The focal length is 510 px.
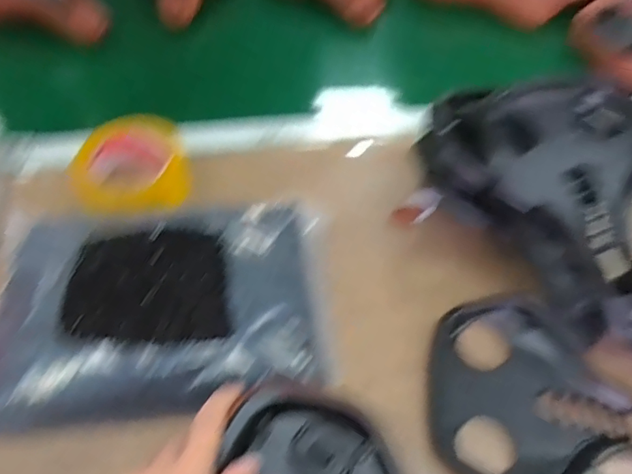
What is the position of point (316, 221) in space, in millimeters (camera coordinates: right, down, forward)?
(0, -17, 527)

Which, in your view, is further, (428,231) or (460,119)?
(428,231)

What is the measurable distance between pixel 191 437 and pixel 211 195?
1.042 ft

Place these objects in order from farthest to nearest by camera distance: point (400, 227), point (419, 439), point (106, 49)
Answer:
point (106, 49)
point (400, 227)
point (419, 439)

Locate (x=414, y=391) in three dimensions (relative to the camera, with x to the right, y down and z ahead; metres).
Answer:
(0.085, 0.133, 0.451)

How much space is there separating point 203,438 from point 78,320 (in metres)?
0.160

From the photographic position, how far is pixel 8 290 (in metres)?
0.446

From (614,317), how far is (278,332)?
291 mm

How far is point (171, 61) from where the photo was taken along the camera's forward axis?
900 mm

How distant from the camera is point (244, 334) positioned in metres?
0.420

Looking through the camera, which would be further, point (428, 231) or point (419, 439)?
point (428, 231)

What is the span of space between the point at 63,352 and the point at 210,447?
158 mm

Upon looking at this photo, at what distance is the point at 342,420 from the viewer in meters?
0.370

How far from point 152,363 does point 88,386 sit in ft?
0.170

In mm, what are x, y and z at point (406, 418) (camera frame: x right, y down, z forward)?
(75, 150, 433)

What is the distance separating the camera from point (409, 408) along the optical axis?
1.443ft

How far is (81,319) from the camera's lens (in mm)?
415

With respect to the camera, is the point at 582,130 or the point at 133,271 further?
the point at 582,130

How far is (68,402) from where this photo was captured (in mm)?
391

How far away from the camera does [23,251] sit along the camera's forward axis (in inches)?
18.74

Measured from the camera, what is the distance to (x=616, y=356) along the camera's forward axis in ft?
1.560

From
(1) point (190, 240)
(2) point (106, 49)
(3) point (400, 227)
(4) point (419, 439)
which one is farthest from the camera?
(2) point (106, 49)

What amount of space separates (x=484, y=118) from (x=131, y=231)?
1.122 ft
